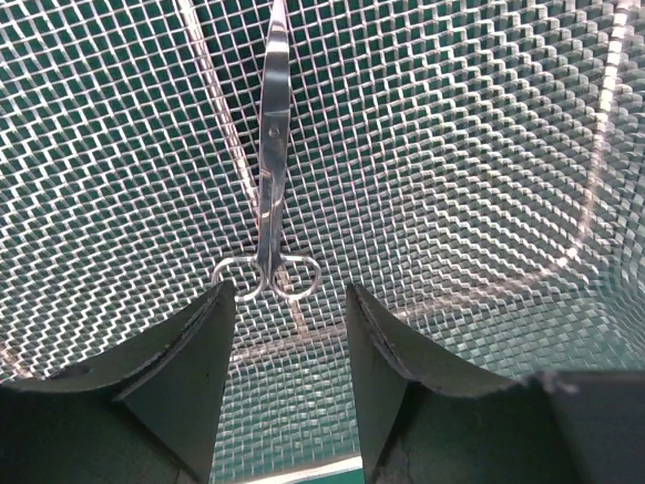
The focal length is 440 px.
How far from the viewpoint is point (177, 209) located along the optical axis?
188mm

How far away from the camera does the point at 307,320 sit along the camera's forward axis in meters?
0.240

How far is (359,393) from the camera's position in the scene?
11.7 centimetres

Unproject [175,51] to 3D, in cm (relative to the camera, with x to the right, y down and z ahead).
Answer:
(-5.2, -6.8, 15.2)

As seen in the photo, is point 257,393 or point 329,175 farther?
point 257,393

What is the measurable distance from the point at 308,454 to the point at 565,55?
20.6 cm

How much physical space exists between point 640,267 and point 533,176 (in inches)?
2.72

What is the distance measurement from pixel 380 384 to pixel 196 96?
12.8 centimetres

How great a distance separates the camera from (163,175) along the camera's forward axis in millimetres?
179

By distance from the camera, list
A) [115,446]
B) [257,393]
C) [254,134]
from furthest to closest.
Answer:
[257,393] > [254,134] > [115,446]

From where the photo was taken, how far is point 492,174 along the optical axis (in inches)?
7.98

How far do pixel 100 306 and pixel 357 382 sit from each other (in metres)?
0.152

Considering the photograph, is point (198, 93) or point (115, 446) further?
point (198, 93)

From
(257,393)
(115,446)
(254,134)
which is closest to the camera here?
(115,446)

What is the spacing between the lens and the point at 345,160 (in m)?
0.187

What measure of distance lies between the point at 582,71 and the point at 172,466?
201mm

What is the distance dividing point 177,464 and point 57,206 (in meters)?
0.139

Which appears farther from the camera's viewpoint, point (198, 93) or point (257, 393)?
point (257, 393)

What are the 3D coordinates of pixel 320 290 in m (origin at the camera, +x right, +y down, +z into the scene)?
(-0.001, 0.025, 0.229)

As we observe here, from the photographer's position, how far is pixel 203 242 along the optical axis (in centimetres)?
20.0

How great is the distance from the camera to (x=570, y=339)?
223 millimetres

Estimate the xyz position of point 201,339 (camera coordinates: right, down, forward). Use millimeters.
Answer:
(-28, 23, 101)

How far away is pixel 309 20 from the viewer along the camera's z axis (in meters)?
0.153
